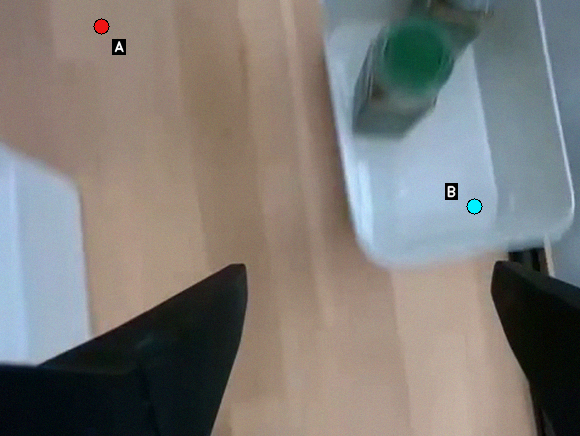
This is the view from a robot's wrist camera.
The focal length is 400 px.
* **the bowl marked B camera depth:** 307 mm
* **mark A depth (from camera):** 327 mm
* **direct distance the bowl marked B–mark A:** 330 mm
